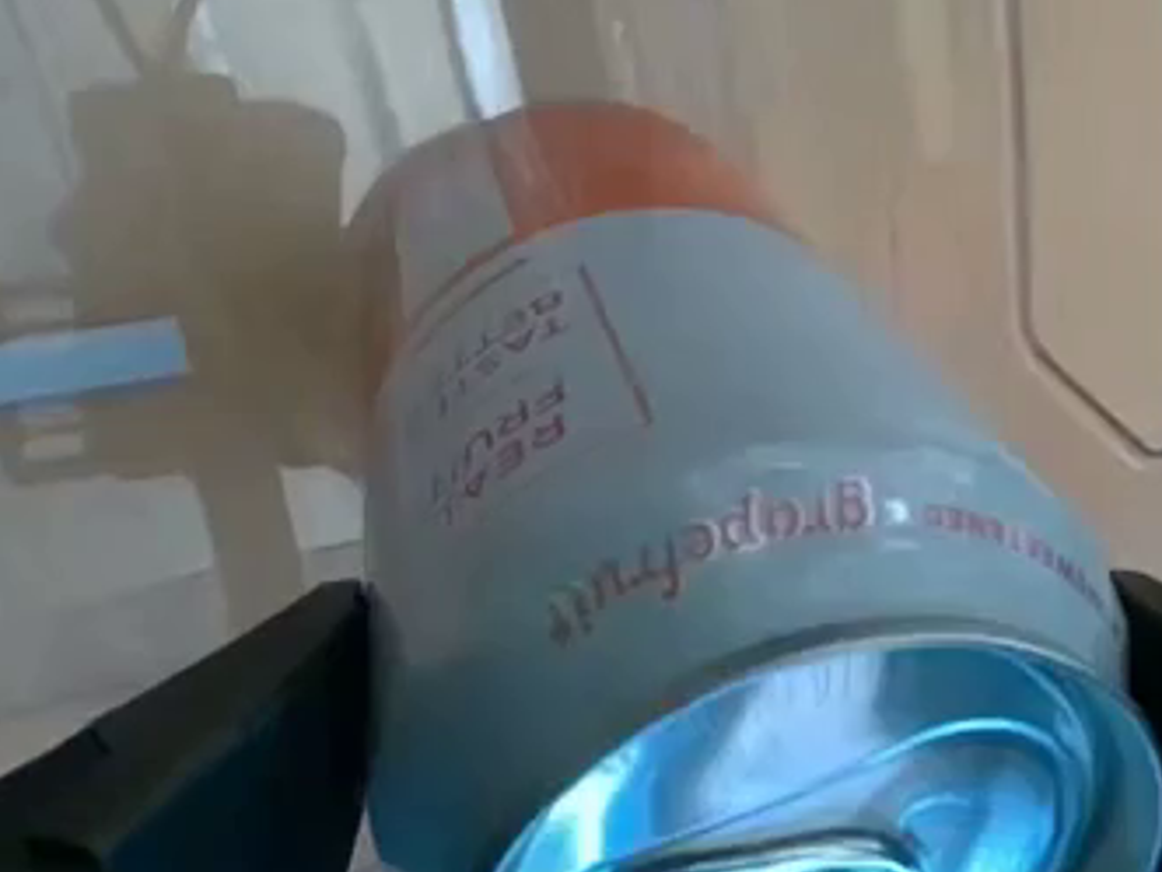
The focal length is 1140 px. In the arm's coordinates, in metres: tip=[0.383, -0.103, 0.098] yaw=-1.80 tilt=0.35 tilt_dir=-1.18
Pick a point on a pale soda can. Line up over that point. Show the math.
Pale soda can: pixel (768, 782)
Spot straight below the gripper: (742, 650)
Gap right in the image ≈ -0.008 m, ignoring height (the point only appears right of the landing spot because of the viewpoint)
Gap up in the image ≈ -0.001 m
Image right, in the arm's axes = (cos(yaw), sin(yaw)) = (cos(-1.80), sin(-1.80)) = (-0.227, -0.974)
Image up, in the arm's axes = (-sin(yaw), cos(yaw)) = (0.974, -0.227)
Move = gap right * image right + gap up * image up = -0.008 * (-0.227, -0.974) + (-0.001) * (0.974, -0.227) = (0.001, 0.008) m
Goal = tip + move = (0.383, -0.103) + (0.001, 0.008) = (0.384, -0.095) m
Length of the move = sqrt(0.001^2 + 0.008^2) = 0.008 m
Lined up before moving (within 0.02 m)? 0.008 < 0.02, so yes
